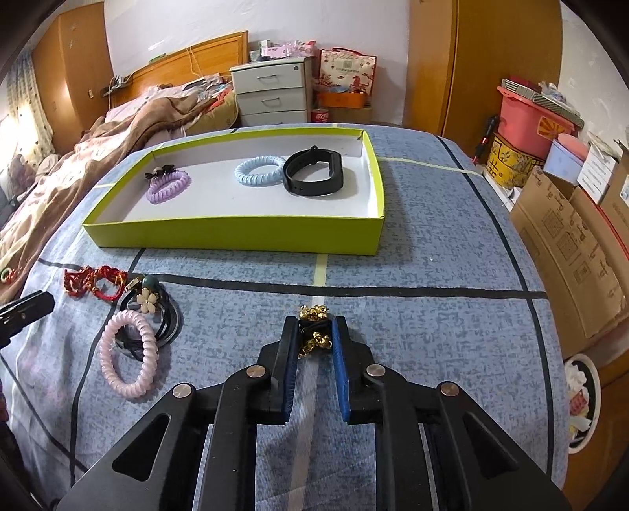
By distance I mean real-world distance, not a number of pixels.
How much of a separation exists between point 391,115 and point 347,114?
38.6 centimetres

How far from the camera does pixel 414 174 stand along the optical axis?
216 mm

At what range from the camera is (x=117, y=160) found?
20.04 inches

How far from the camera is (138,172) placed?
0.750ft

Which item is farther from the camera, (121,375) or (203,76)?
(203,76)

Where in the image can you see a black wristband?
(315,179)

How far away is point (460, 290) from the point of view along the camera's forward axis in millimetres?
133

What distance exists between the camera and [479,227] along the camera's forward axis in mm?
168

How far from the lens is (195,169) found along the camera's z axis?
0.250 metres

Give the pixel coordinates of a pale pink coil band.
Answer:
[126,354]

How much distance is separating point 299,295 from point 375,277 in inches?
1.84

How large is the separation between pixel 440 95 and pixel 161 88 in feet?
5.949

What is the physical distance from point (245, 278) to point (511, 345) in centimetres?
17.4

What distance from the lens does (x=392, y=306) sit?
13.0 cm

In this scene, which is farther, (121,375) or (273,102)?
(273,102)

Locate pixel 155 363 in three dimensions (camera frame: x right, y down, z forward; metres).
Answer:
(-0.088, 0.055, 0.107)

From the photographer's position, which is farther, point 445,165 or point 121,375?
point 445,165

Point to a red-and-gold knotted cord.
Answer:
(92, 281)

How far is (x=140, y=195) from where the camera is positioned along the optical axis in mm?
229

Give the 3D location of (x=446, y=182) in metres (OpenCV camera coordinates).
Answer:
(0.135, -0.082, 0.209)

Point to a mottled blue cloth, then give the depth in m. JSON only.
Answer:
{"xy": [433, 243], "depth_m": 0.158}

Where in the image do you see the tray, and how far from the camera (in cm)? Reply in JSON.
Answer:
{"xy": [236, 234], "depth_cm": 14.8}

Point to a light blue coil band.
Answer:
(260, 171)
